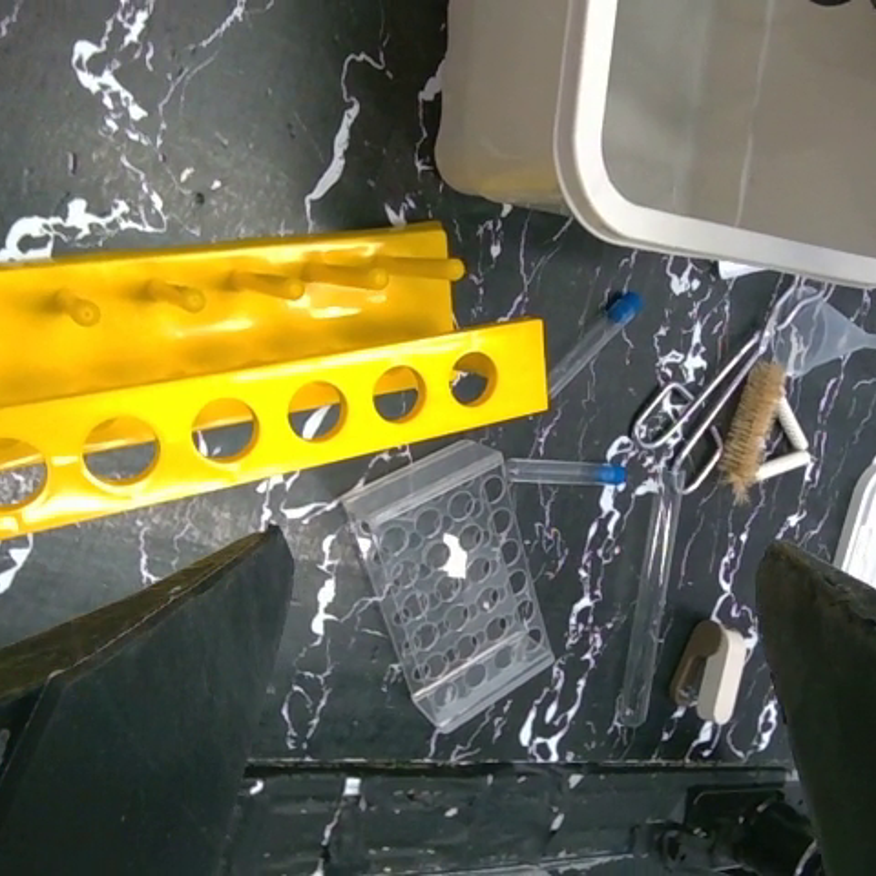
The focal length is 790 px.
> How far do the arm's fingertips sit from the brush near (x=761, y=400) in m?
That's about 0.413 m.
